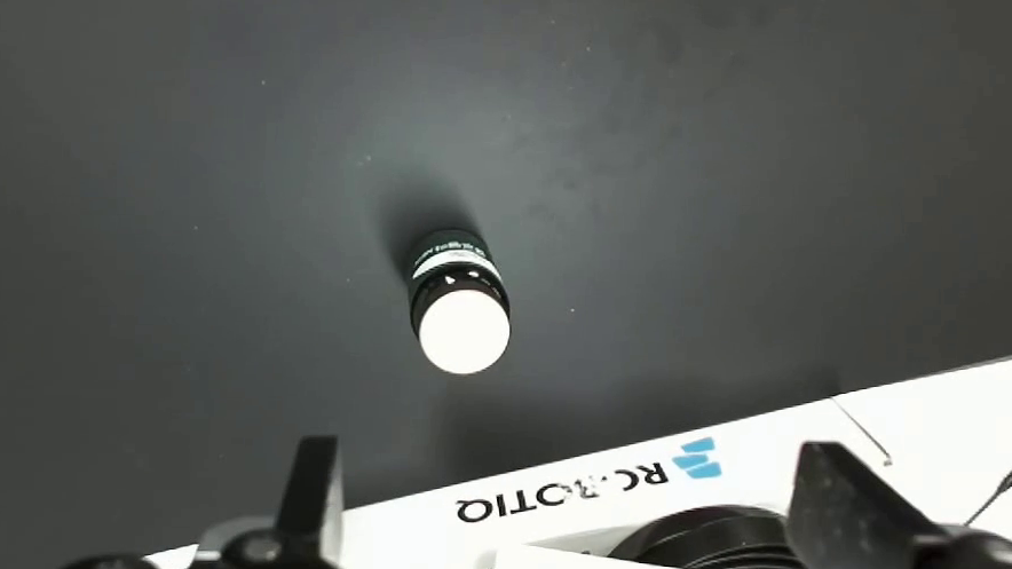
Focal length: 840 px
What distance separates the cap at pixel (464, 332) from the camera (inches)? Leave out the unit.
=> 19.8
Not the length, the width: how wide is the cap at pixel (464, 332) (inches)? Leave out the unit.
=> 2.2
